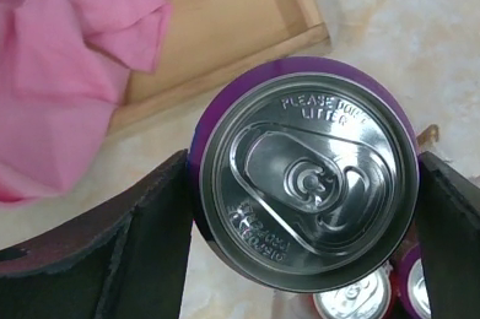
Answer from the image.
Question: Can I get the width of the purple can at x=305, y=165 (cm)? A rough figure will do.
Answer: approx. 6 centimetres

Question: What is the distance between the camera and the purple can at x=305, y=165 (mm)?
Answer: approx. 121 millimetres

